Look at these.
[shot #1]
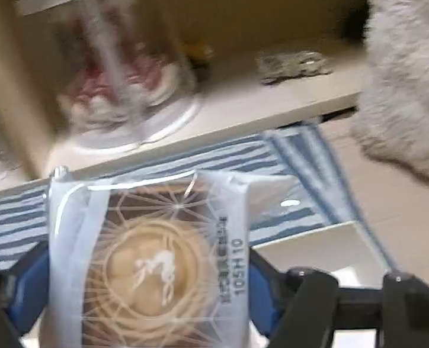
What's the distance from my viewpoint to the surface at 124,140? Approx. 554 millimetres
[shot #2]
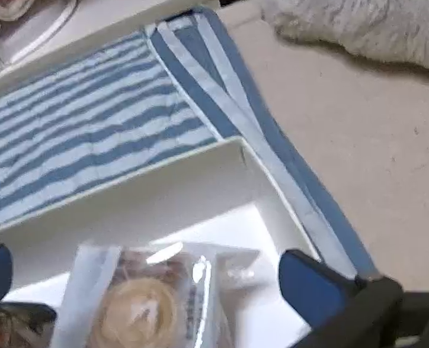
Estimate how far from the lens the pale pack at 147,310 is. Approx. 184 millimetres
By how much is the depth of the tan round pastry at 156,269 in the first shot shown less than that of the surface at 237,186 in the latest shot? 121 millimetres
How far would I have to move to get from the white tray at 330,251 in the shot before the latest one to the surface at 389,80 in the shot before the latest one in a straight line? Approx. 195 millimetres
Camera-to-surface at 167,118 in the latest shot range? Approx. 298 millimetres
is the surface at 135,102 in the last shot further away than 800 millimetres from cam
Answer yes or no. No
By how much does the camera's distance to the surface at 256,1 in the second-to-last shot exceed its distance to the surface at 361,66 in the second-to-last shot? Approx. 115 millimetres
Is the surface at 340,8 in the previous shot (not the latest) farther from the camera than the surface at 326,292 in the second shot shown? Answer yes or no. Yes
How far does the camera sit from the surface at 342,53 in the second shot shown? Approx. 334 millimetres
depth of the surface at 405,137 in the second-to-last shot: Approx. 422 millimetres
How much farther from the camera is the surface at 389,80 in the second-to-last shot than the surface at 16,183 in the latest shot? 127 millimetres
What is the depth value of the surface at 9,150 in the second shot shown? Approx. 325 millimetres
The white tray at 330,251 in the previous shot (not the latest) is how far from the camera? Approx. 342 millimetres
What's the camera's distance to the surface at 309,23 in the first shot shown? Approx. 748 millimetres
